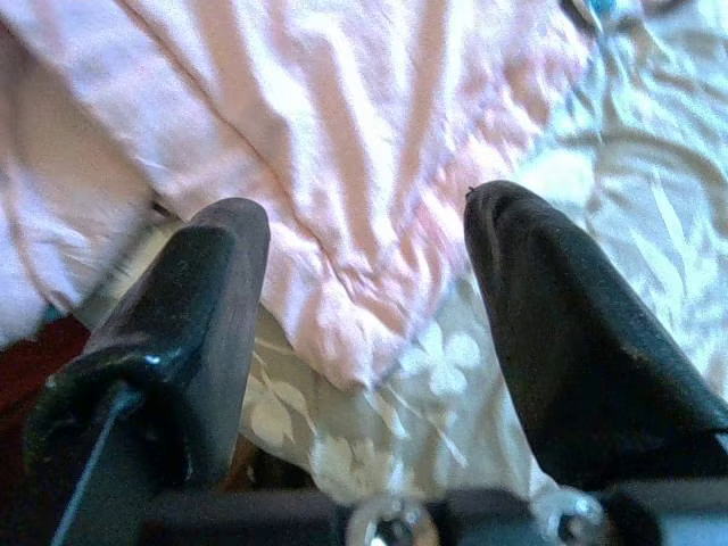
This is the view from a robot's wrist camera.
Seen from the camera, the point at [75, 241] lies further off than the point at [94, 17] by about 1.4 in.
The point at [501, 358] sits 3.4 in from the camera.
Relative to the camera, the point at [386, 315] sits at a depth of 10.6 in.
